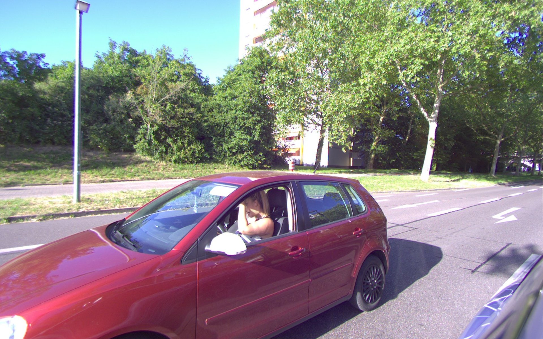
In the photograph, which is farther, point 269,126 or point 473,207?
point 269,126

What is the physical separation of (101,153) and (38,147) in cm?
336

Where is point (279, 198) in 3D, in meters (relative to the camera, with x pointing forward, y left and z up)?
(3.96, -0.17, -0.44)

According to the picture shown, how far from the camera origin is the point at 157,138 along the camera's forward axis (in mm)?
19864

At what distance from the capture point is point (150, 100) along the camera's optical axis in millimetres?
19409

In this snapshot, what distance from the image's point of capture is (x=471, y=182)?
2520cm

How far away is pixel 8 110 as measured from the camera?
16213mm

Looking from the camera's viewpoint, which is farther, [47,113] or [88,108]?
[88,108]

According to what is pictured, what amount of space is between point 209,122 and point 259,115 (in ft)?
14.0

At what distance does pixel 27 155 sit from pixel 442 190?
25245 millimetres

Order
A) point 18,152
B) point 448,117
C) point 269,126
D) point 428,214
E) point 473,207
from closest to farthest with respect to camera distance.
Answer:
point 428,214
point 473,207
point 18,152
point 269,126
point 448,117

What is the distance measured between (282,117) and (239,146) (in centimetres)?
401

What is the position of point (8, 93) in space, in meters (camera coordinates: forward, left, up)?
(16.13, 14.88, 4.06)

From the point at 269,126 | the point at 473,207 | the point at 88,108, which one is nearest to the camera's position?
the point at 473,207

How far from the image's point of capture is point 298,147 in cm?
4865

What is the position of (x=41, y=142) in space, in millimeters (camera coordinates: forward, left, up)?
(17313, 13955, 1420)

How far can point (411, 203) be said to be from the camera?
1191 centimetres

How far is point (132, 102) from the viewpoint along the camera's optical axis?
20.2 m

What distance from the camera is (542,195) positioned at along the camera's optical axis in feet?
50.6

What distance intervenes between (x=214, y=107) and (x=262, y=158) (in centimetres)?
564

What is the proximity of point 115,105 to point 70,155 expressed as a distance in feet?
14.4

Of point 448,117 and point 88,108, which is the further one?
point 448,117

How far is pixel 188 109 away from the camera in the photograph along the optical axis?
792 inches
